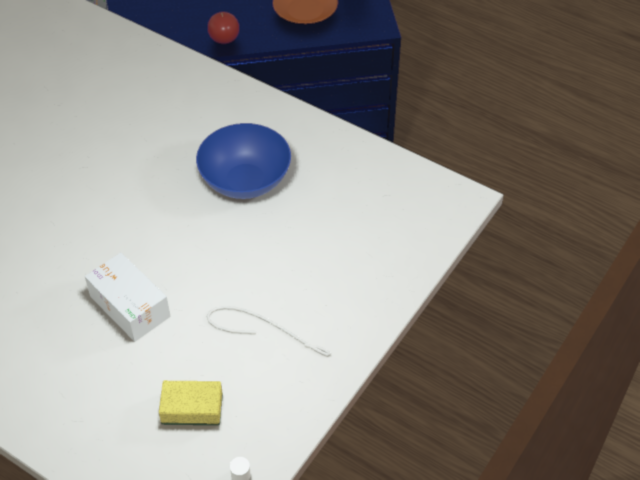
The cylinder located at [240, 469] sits 1.53m from the camera.
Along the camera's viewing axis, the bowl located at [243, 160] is 1.95m out.
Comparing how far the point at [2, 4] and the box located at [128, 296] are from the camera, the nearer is the box located at [128, 296].
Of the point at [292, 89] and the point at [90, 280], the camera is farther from the point at [292, 89].
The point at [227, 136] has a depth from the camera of 1.94m.
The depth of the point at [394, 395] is 2.61m.
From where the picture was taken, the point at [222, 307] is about 1.74m away.
